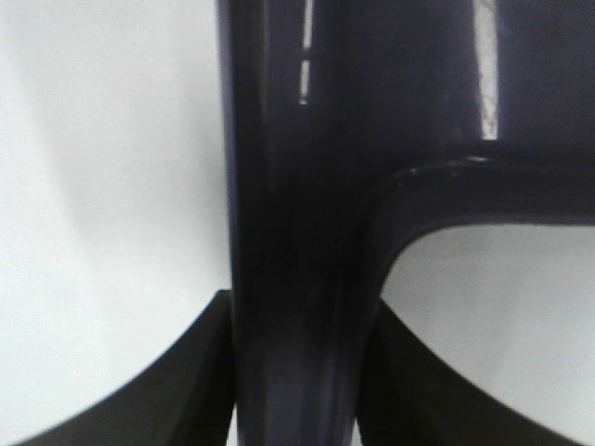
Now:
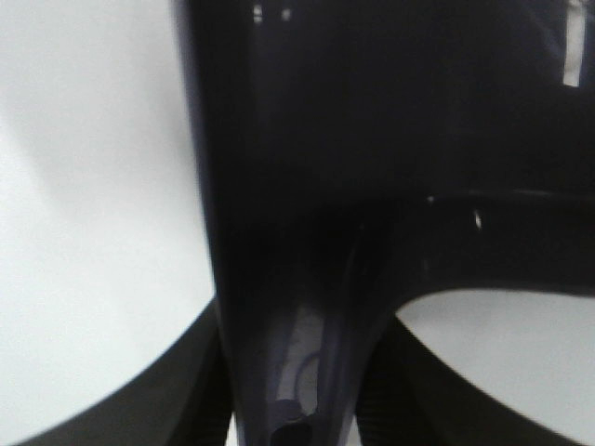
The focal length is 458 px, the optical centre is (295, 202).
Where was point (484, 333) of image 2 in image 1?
[515, 304]
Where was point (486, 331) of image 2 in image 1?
[516, 302]
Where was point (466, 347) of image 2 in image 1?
[499, 319]
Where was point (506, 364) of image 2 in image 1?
[532, 338]
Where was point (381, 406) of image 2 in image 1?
on the gripper
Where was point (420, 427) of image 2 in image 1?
on the gripper
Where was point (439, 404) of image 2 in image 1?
on the gripper
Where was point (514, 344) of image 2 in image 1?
[539, 316]
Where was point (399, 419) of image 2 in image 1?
on the gripper
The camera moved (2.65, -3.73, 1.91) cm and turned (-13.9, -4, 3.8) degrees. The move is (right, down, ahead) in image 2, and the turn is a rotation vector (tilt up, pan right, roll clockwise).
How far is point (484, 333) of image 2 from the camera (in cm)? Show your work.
Same point in image 1: (515, 304)
Lens distortion: small
Corrected for the turn = (515, 304) rotated by (13.9, 4, -3.8) degrees = (554, 177)
Shift in y = 177 − 333 = -156 px
Pixels from centre = 177 − 202 = -25 px
Depth = (focal length × move down − pixels from centre × move ahead) / shift = (458 × (-3.73) − (-25) × 1.91) / (-156) = (-1708.34 − (-47.75)) / (-156) = -1660.59 / (-156) = 10.6 cm
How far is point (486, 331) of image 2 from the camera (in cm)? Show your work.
Same point in image 1: (516, 302)
Lens distortion: small
Corrected for the turn = (516, 302) rotated by (13.9, 4, -3.8) degrees = (555, 175)
Shift in y = 175 − 331 = -156 px
Pixels from centre = 175 − 202 = -27 px
Depth = (focal length × move down − pixels from centre × move ahead) / shift = (458 × (-3.73) − (-27) × 1.91) / (-156) = (-1708.34 − (-51.57)) / (-156) = -1656.77 / (-156) = 10.6 cm
